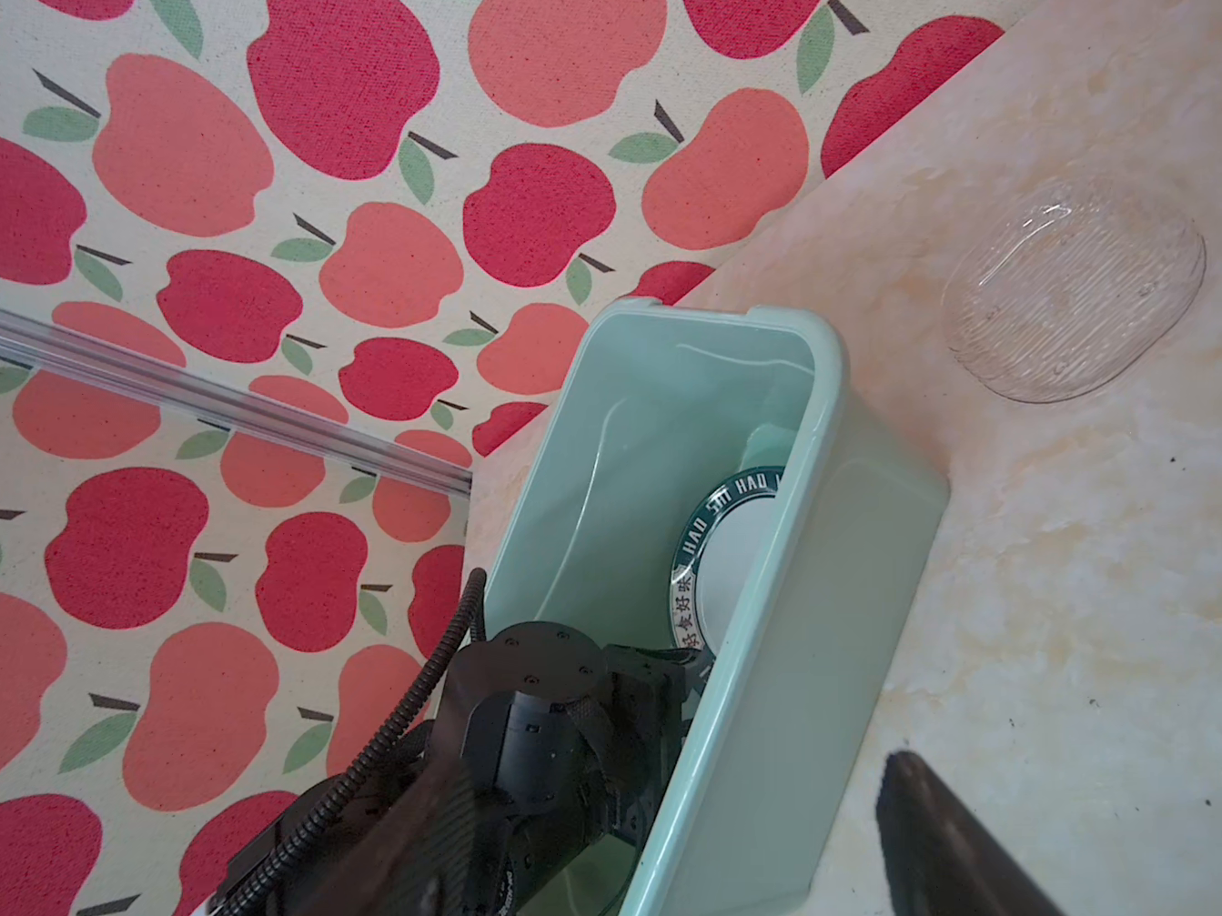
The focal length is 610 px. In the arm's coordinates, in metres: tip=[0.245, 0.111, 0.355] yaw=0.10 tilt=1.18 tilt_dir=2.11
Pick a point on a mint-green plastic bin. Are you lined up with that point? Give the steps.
Mint-green plastic bin: at (696, 393)
Where the gripper would land, going straight down: (1163, 800)
Error right in the image: about -0.220 m
Error up in the image: about 0.291 m
Image right, in the arm's axes = (cos(yaw), sin(yaw)) = (cos(0.10), sin(0.10)) = (0.995, 0.100)
Image up, in the arm's axes = (-sin(yaw), cos(yaw)) = (-0.100, 0.995)
Move = error right * image right + error up * image up = -0.220 * (0.995, 0.100) + 0.291 * (-0.100, 0.995) = (-0.248, 0.268) m
Goal = tip + move = (0.245, 0.111) + (-0.248, 0.268) = (-0.003, 0.379) m
Length of the move = sqrt((-0.248)^2 + 0.268^2) = 0.365 m
Lined up (within 0.02 m)? 0.365 >= 0.02, so no
